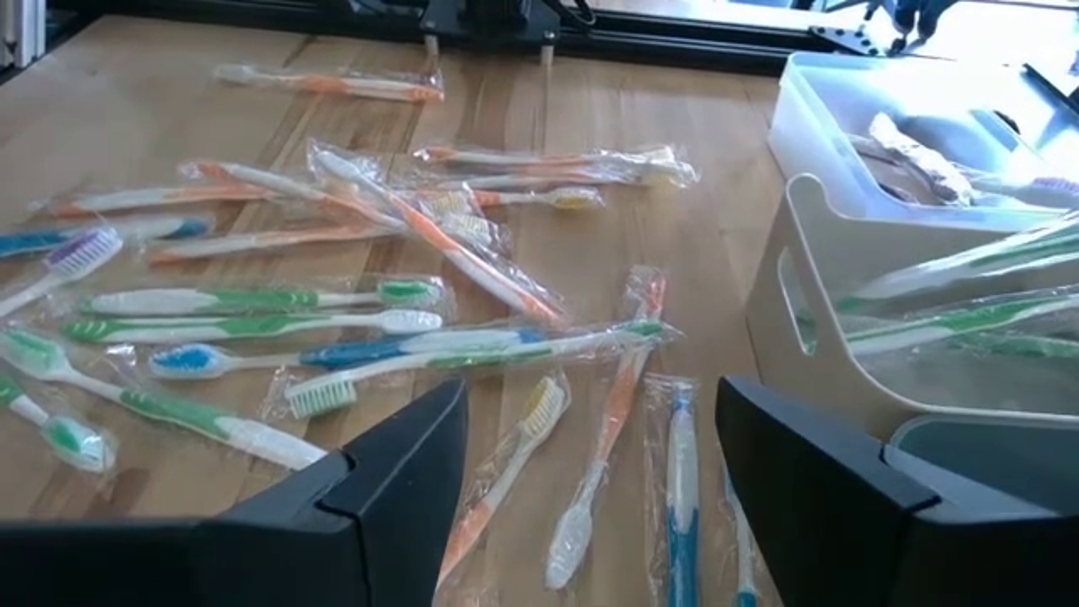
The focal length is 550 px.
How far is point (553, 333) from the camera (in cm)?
28.9
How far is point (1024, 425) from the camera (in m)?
0.19
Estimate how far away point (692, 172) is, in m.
0.41
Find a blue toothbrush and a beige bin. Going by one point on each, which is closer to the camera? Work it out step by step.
Blue toothbrush: at (193, 361), depth ≈ 25.0 cm
Beige bin: at (830, 252), depth ≈ 30.8 cm
Compare the depths: 25.0 < 30.8
Closer: blue toothbrush
